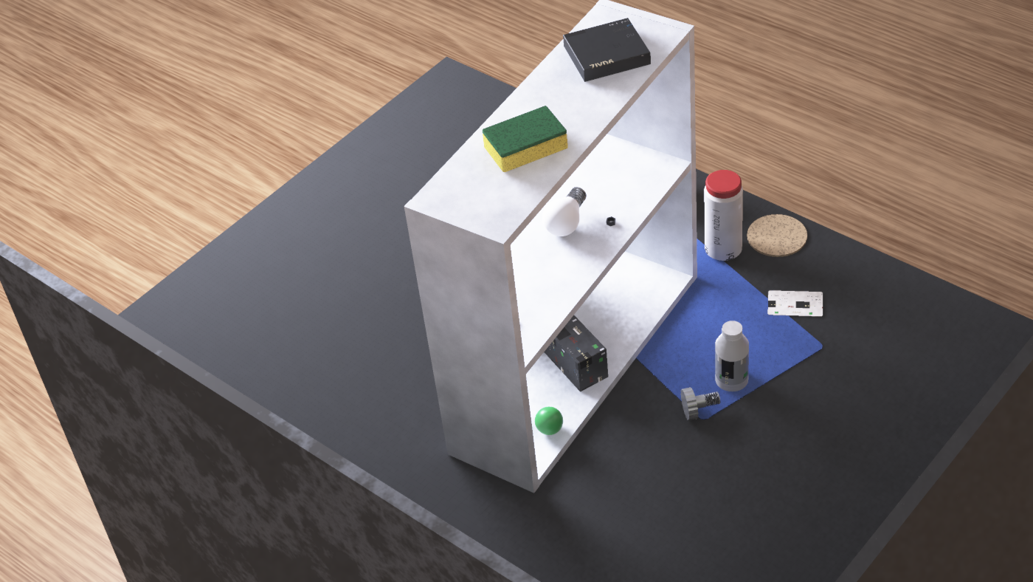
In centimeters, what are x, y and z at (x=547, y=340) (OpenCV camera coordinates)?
(4.2, 6.8, 233.6)

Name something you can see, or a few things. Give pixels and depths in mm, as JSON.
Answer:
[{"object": "sponge", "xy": [524, 138], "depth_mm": 2214}, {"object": "card", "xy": [795, 303], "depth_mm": 2701}]

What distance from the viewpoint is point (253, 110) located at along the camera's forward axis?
417.6 cm

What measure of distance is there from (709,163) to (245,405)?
1.867m

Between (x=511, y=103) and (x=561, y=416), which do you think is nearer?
(x=511, y=103)

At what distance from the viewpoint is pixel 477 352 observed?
231.7cm

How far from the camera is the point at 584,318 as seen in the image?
2.697m

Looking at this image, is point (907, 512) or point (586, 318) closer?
point (907, 512)

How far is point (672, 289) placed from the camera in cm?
272.7

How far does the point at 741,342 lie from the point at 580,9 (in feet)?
6.586

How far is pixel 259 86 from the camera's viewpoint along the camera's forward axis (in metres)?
4.243

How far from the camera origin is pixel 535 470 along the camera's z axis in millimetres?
2453

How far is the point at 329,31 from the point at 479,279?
2318mm

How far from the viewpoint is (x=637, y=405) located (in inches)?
101.65

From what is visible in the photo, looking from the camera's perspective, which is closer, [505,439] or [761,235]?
[505,439]

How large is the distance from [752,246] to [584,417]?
1.517 feet

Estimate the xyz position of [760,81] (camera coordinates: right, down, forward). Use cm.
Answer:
(58.8, -50.4, 408.9)

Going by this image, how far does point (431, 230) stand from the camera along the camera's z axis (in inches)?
86.21
